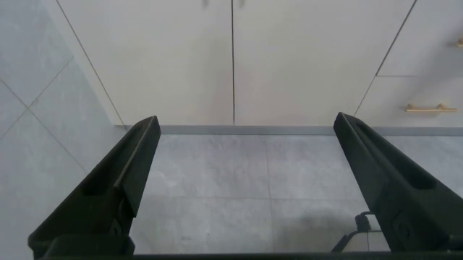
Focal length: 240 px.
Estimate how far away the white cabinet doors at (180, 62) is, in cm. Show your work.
Physical size ≈ 43.0 cm
Edges: (87, 62), (231, 62)
Size in the image = 231 - 87 = 144 px
Distance from the camera = focal length * physical size / size in the image = 240 * 43.0 / 144 = 71.7 cm
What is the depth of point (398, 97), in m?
0.779
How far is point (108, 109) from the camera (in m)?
0.841
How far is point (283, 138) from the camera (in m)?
1.003
